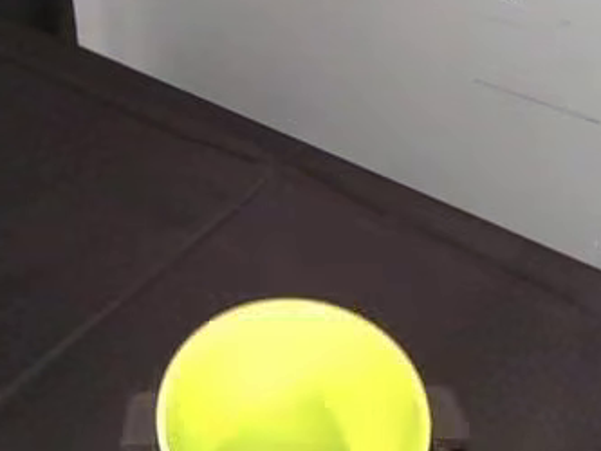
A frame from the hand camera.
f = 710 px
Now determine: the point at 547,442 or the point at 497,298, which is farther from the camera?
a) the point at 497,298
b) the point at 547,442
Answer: a
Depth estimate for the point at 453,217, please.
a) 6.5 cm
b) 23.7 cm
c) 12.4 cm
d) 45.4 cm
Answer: d
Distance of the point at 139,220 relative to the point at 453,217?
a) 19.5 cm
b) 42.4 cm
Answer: a
